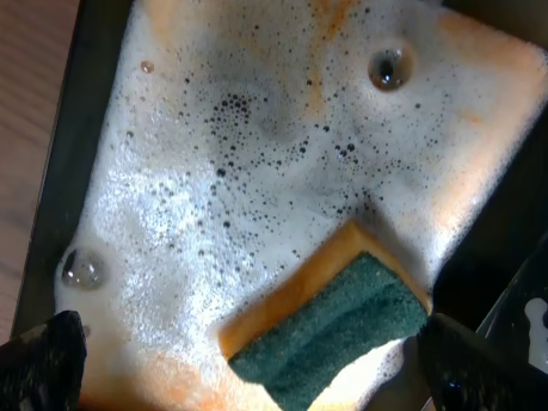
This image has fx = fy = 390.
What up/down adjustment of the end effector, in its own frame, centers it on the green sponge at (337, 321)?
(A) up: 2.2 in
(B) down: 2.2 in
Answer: (B)
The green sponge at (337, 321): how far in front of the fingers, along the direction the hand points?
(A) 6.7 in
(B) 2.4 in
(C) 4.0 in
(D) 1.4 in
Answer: (B)
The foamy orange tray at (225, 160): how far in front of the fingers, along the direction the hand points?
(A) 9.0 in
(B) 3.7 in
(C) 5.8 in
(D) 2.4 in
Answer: (B)
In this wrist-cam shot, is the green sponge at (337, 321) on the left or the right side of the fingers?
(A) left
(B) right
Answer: (B)
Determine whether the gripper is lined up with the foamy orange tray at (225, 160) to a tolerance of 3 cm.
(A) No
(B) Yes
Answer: (B)
